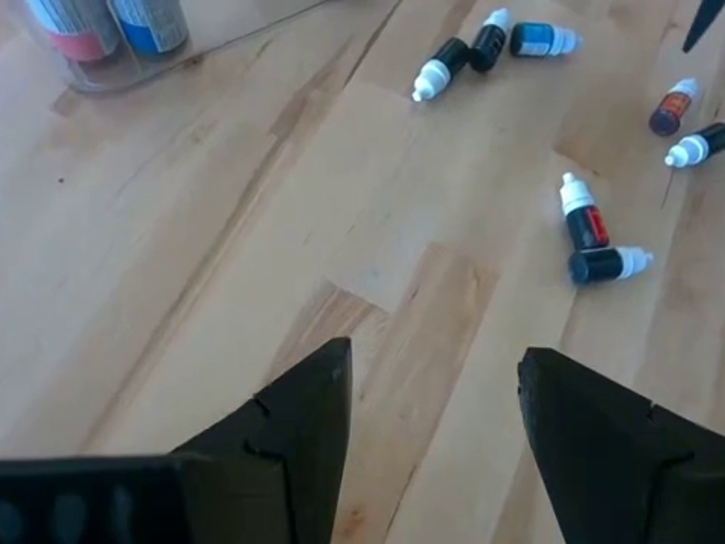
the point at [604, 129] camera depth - 30.8 cm
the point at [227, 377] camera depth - 23.9 cm
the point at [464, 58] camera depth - 30.0 cm
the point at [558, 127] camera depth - 30.5 cm
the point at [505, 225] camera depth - 27.8 cm
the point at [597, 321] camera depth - 26.3 cm
